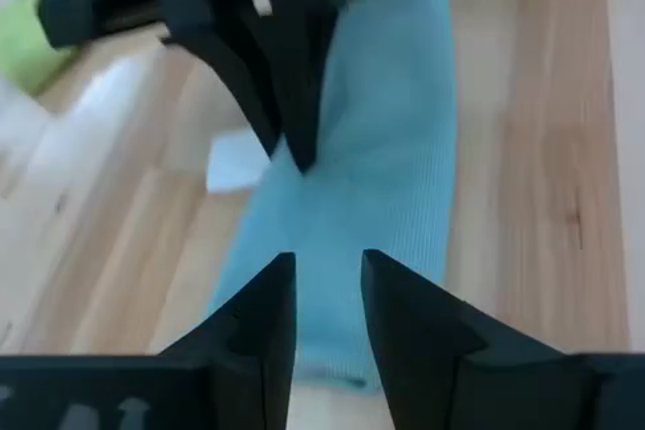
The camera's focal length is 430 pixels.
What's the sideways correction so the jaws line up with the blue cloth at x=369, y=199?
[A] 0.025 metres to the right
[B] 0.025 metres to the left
A
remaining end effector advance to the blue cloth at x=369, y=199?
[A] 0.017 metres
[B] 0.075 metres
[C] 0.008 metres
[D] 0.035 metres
B
